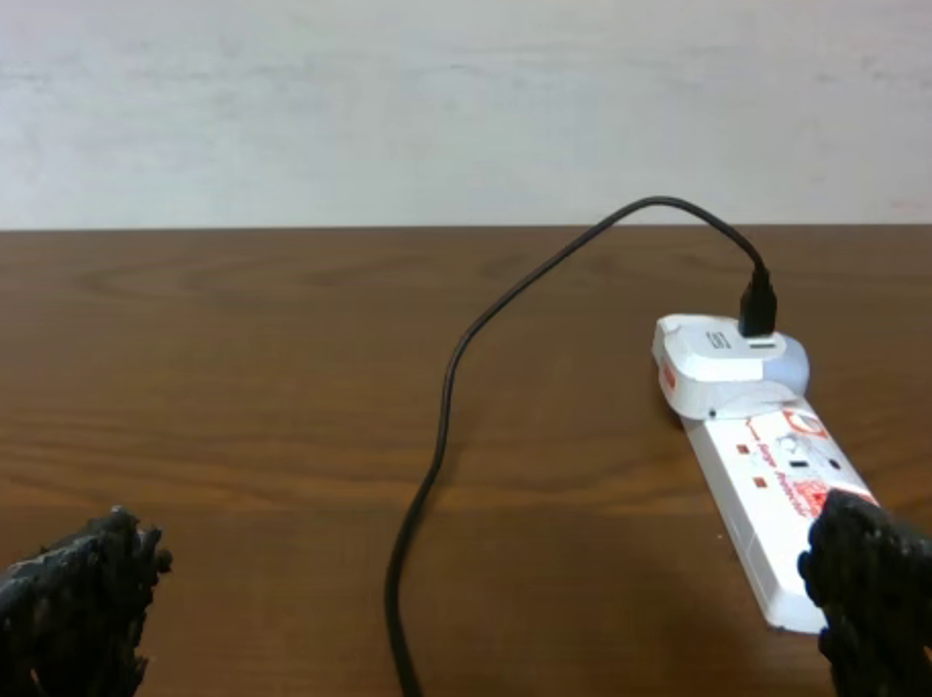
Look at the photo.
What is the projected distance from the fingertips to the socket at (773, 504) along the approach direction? 0.157 metres
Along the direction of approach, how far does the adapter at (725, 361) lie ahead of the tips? 0.219 metres
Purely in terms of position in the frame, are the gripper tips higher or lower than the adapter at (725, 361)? Lower
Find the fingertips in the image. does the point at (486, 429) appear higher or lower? Higher
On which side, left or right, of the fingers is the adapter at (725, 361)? Right
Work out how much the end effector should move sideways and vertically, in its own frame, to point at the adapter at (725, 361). 0.129 metres to the right; 0.080 metres down
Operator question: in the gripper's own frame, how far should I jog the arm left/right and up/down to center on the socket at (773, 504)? 0.134 metres to the right; 0.117 metres down
